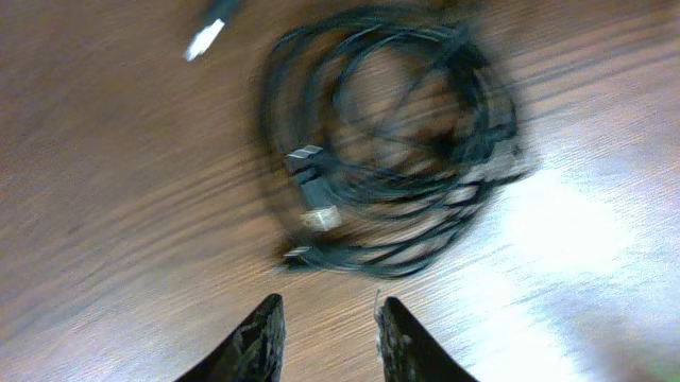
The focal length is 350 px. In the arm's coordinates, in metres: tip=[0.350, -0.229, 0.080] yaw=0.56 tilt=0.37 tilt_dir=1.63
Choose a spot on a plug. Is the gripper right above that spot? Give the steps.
Plug: pixel (214, 19)
Where the gripper would land: (308, 233)
Offset right in the image ≈ -0.042 m
Offset up in the image ≈ 0.102 m
Image right, in the arm's axes = (cos(yaw), sin(yaw)) = (cos(0.56), sin(0.56)) = (0.847, 0.531)
Image up, in the arm's axes = (-sin(yaw), cos(yaw)) = (-0.531, 0.847)
Move = offset right × image right + offset up × image up = -0.042 × (0.847, 0.531) + 0.102 × (-0.531, 0.847) = (-0.090, 0.064) m
Goal = tip + move = (0.350, -0.229) + (-0.090, 0.064) = (0.260, -0.165) m
Length of the move = √((-0.090)² + 0.064²) = 0.110 m
Lined up (within 0.02 m)? 0.110 ≥ 0.02, so no
